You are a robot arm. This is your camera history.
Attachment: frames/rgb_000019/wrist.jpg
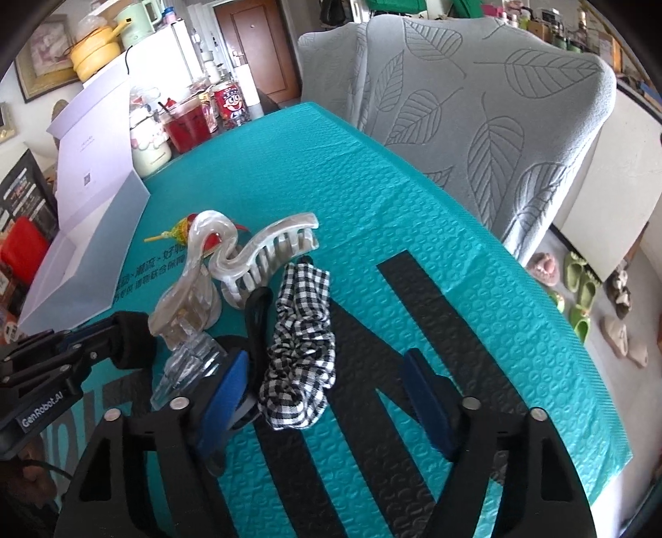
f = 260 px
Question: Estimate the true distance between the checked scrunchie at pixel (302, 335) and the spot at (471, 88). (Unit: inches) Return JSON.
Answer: {"value_in": 14.8}

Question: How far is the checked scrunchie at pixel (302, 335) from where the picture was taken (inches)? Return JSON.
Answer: {"value_in": 4.8}

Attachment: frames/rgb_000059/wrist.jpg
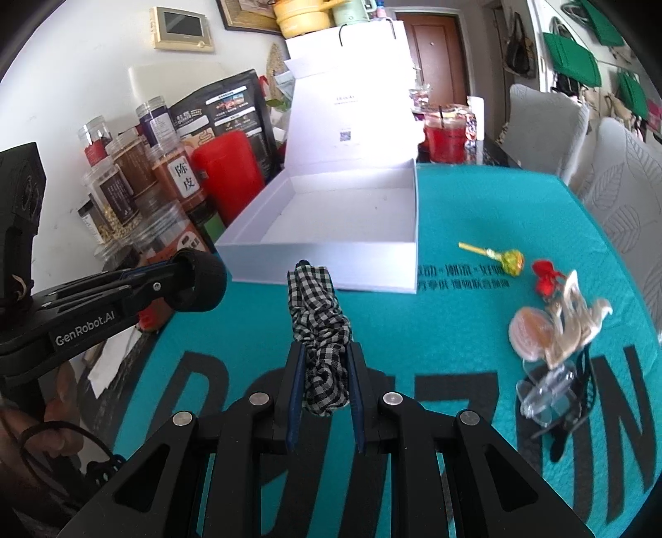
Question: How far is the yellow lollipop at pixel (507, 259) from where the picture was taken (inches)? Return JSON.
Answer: {"value_in": 8.4}

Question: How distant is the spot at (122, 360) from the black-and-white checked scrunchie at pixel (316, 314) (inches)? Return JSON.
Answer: {"value_in": 12.5}

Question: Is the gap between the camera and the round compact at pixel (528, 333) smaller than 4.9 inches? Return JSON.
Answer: {"value": false}

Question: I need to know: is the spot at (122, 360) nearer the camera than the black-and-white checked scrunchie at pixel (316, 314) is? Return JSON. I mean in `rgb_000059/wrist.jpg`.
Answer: {"value": false}

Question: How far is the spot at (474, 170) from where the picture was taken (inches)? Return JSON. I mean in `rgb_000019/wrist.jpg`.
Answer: {"value_in": 10.7}

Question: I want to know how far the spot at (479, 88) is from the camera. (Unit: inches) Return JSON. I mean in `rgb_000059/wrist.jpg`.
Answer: {"value_in": 83.8}

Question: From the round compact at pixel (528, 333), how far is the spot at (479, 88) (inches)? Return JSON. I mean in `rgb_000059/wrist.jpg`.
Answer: {"value_in": 146.4}

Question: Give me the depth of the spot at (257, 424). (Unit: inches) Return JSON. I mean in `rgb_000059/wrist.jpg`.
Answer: {"value_in": 2.6}

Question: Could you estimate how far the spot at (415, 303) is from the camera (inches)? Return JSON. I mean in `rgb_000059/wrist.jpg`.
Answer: {"value_in": 9.0}

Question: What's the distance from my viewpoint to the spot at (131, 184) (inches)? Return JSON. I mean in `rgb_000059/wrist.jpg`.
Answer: {"value_in": 11.0}

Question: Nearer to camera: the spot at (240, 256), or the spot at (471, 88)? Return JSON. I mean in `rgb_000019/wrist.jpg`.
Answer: {"value": "spot at (240, 256)"}

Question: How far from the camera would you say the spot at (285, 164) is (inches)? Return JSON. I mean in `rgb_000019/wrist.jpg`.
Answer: {"value_in": 10.3}

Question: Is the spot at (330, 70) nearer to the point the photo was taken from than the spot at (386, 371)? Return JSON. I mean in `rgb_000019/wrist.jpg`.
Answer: {"value": false}

